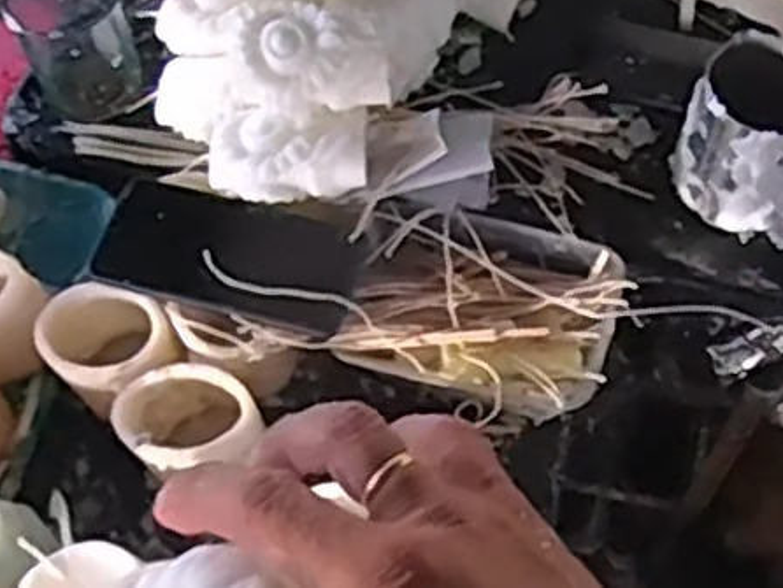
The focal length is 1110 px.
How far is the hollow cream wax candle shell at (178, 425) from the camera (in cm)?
67.5
